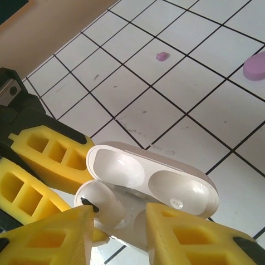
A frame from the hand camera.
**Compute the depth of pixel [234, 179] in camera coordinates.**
Looking through the camera, pixel [234, 179] is about 13.3 inches away.

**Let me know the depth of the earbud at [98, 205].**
The distance between the camera and the earbud at [98, 205] comes out to 3.7 inches.

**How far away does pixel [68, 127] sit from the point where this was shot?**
The estimated depth of pixel [68, 127] from the camera is 4.7 inches.

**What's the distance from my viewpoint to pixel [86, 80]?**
Pixel [86, 80] sits 20.5 inches from the camera.

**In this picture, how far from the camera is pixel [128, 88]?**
Along the camera's viewing axis, pixel [128, 88] is 18.6 inches out.

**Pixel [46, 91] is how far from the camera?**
Pixel [46, 91] appears at a camera distance of 21.4 inches.

